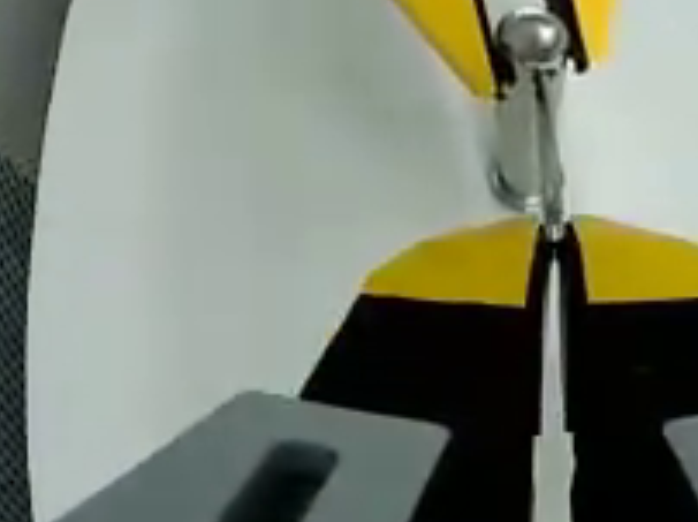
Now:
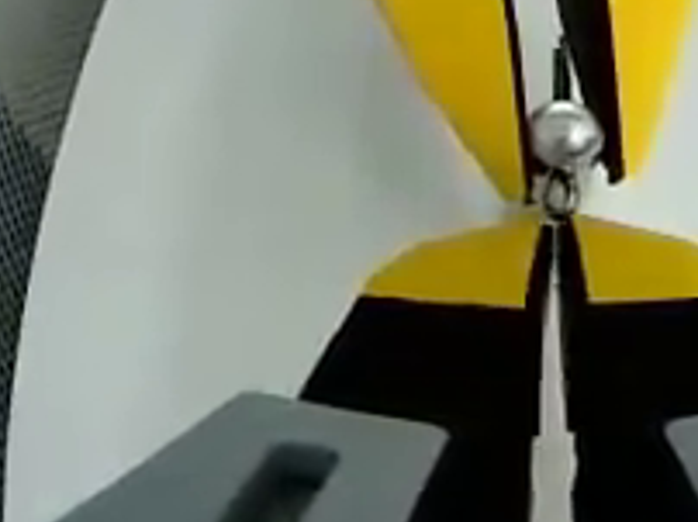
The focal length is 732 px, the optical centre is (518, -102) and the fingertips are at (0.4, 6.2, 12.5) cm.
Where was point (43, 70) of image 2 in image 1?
[17, 102]
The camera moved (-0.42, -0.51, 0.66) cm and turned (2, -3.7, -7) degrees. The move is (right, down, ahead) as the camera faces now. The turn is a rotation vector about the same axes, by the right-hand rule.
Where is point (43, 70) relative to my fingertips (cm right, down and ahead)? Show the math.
In image 1: (17, 102)
Lens distortion: too large to triangulate
Estimated depth ≈ 21.3 cm
Right of the camera ≈ -16.8 cm
Down from the camera ≈ 6.1 cm
Offset = (right, down, depth) − fingertips = (-16.8, 6.1, 21.3) − (0.4, 6.2, 12.5) = (-17.2, -0.1, 8.8) cm
Is that point where the fingertips would close? no
